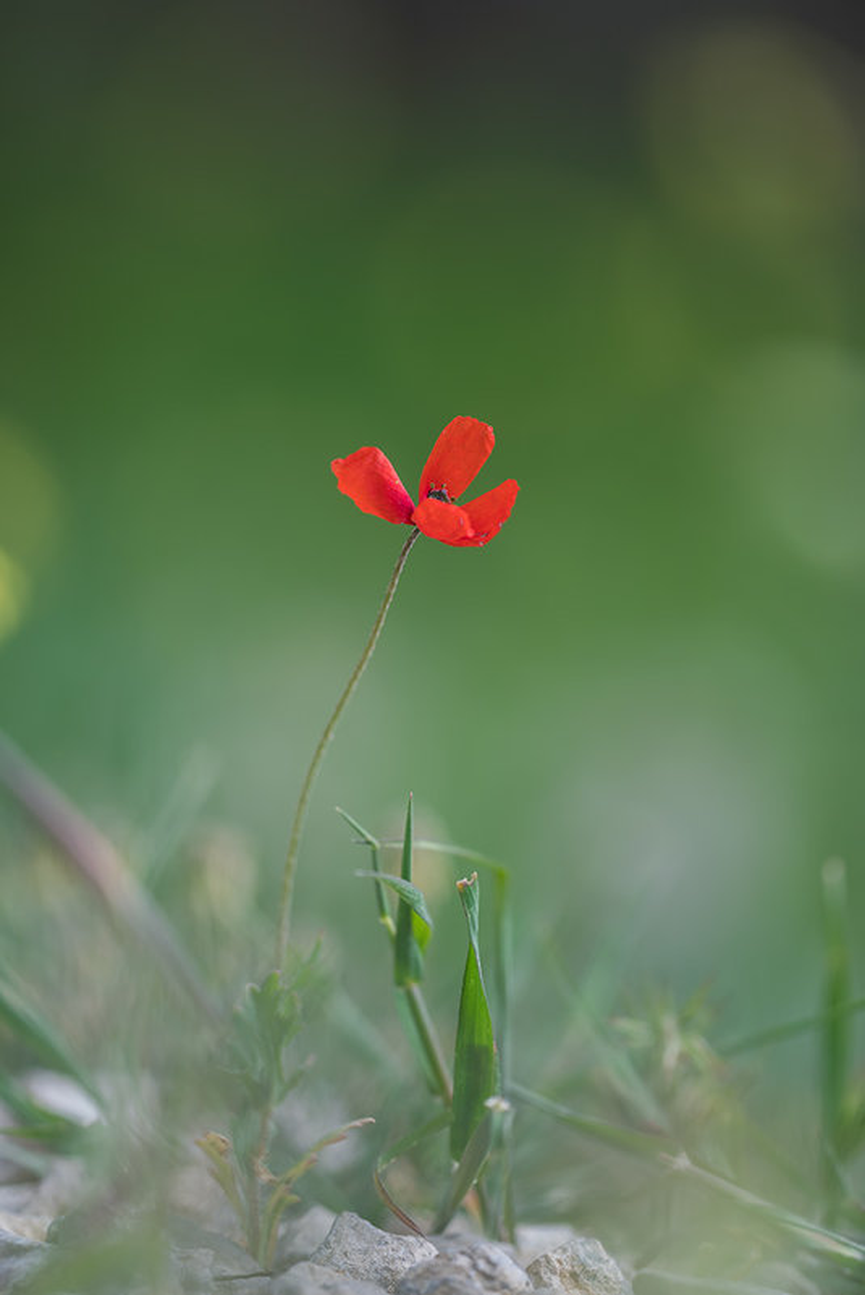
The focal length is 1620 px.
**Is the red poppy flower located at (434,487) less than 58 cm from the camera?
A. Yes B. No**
A. Yes

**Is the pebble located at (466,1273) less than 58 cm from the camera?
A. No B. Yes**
B. Yes

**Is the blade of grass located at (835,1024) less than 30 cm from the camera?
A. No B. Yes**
A. No

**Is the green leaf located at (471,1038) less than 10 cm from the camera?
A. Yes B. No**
B. No

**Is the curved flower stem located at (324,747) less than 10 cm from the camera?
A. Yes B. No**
B. No

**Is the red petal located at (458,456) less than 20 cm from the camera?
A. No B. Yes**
A. No

